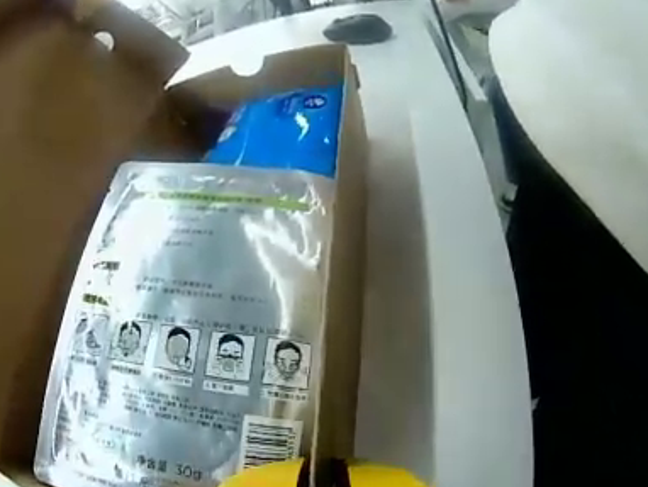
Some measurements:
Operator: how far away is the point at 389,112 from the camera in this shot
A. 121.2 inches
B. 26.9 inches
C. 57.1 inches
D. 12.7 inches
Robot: D.
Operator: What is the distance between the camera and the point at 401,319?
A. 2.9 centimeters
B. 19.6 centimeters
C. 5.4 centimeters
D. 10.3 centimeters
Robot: B.
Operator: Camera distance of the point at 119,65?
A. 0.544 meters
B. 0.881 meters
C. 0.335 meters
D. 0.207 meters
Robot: D.
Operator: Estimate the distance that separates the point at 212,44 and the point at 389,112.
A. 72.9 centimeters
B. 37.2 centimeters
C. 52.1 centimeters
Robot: C.
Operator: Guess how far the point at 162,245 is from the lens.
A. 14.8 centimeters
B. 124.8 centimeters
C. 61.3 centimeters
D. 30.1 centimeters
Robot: A.
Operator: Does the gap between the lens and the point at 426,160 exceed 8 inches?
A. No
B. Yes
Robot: B.
